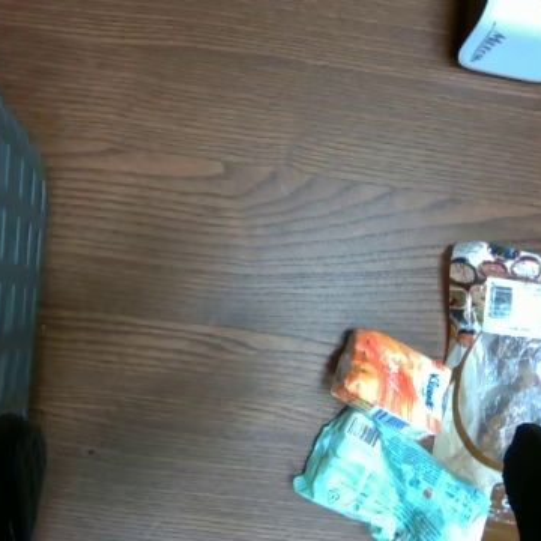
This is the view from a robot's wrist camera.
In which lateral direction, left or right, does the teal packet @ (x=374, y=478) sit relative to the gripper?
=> right
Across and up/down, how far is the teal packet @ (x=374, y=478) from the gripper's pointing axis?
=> 7.2cm right; 20.4cm down
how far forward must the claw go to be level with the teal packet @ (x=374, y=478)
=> approximately 16.8cm
